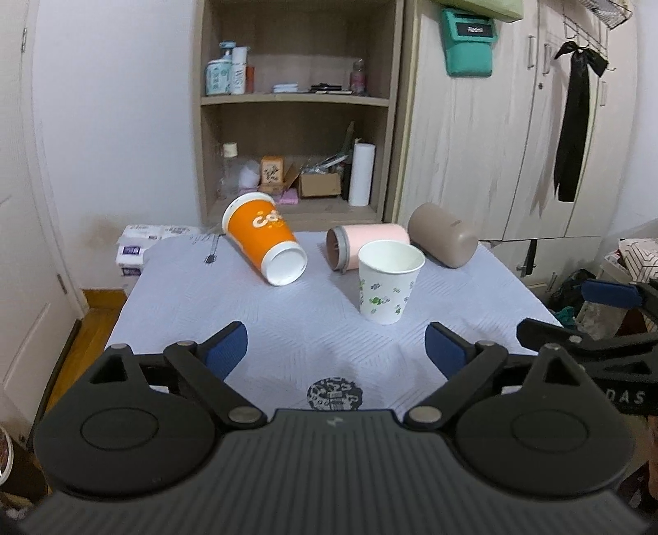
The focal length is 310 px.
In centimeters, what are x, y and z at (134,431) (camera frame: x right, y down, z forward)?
(-4.2, 3.7, 4.6)

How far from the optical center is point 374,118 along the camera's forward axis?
803 millimetres

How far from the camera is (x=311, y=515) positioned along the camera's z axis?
0.114 ft

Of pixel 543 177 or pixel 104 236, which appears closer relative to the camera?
pixel 543 177

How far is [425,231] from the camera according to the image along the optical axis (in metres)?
0.479

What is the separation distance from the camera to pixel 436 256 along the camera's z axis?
0.476 meters

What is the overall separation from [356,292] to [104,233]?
1.257 meters

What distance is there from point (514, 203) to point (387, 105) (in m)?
0.495

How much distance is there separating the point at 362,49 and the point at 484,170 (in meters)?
0.548

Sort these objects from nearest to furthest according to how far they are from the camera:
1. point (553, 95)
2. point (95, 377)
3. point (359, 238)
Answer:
point (95, 377), point (359, 238), point (553, 95)

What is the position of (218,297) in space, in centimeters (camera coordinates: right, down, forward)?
(-14.5, 5.3, 36.6)

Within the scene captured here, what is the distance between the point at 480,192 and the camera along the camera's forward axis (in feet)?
2.585

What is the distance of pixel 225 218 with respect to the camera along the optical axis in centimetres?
44.3

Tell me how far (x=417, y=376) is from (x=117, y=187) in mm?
1264

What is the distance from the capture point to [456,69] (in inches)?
23.13

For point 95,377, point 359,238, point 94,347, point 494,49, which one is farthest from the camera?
point 94,347

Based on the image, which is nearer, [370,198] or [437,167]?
[437,167]

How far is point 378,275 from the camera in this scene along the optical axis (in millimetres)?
312

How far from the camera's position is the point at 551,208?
0.864m

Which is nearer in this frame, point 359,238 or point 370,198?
point 359,238

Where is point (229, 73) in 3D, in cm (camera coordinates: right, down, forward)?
(-25.1, -44.1, 61.9)

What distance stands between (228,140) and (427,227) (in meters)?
0.751

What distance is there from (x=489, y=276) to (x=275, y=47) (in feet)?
2.903
